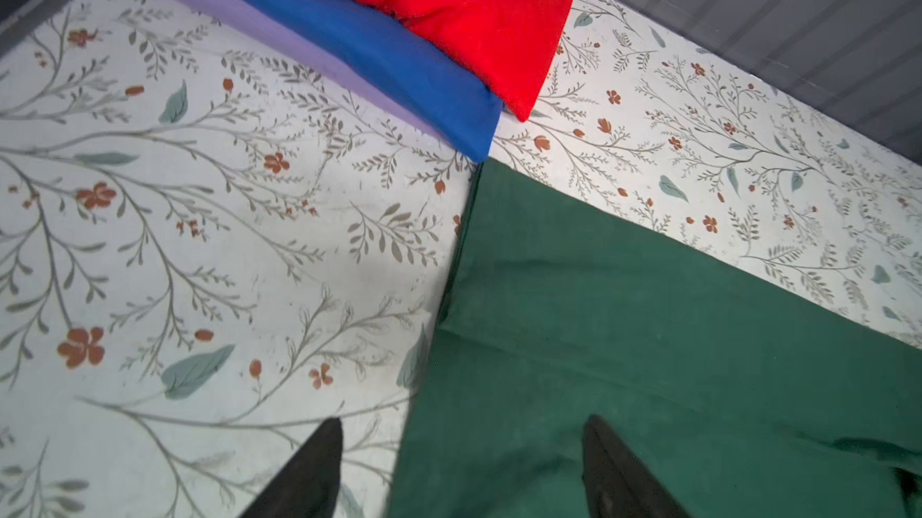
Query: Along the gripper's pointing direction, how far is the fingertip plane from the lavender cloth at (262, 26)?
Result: Roughly 21.6 cm.
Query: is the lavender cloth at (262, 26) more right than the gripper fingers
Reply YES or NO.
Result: NO
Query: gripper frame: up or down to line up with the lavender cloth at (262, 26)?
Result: Up.
